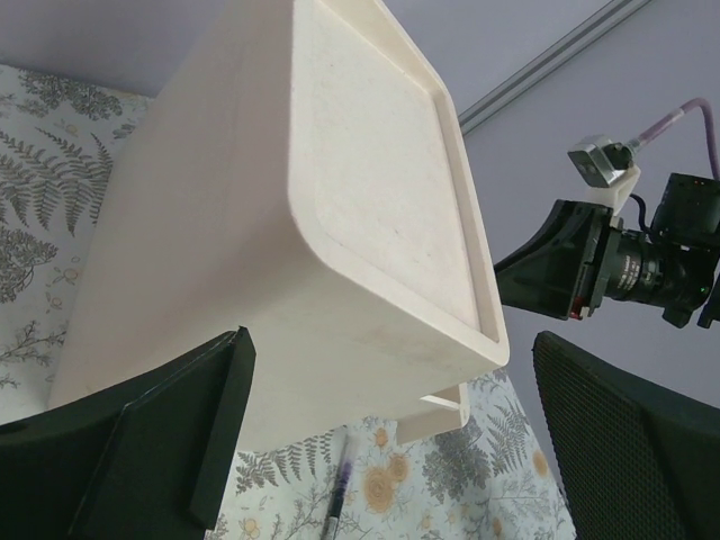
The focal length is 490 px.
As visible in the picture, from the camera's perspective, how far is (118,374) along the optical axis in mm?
268

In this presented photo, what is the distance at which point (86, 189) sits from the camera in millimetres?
433

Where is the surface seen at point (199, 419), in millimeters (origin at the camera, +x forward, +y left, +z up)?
(112, 36, -34)

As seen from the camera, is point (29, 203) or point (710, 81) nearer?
point (29, 203)

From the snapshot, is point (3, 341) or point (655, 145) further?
point (655, 145)

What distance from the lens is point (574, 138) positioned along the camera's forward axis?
30.02 inches

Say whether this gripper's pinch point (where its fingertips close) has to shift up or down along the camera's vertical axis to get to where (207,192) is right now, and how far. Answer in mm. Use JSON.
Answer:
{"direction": "up", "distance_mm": 59}

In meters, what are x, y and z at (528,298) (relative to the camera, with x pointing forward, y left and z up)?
(0.404, -0.144, -0.024)

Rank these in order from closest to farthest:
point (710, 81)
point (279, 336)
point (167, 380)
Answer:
1. point (167, 380)
2. point (279, 336)
3. point (710, 81)

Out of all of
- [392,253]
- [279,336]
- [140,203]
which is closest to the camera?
[279,336]

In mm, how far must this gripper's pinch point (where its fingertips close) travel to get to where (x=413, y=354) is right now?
112

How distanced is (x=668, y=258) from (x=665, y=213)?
0.043m

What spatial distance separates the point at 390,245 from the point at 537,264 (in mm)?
179

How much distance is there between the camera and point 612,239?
0.372 meters

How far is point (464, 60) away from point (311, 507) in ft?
2.031

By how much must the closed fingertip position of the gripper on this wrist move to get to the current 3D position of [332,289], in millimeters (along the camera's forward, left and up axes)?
(50, 20, 12)

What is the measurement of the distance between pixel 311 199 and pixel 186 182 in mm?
116

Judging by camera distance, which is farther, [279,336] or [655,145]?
[655,145]

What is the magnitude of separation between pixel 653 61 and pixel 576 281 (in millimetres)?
511

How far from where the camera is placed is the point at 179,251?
25.3 centimetres

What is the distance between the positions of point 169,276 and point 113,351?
66 millimetres

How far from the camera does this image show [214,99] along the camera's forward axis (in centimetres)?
29.6

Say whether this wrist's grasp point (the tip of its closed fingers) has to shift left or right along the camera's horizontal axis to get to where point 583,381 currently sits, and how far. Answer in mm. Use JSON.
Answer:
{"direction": "right", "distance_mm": 40}

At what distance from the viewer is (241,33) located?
0.301 meters

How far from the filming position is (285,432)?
14.85 inches

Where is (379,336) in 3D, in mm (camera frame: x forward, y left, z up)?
(234, -10, -32)

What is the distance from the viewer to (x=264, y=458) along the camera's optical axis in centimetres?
43.5
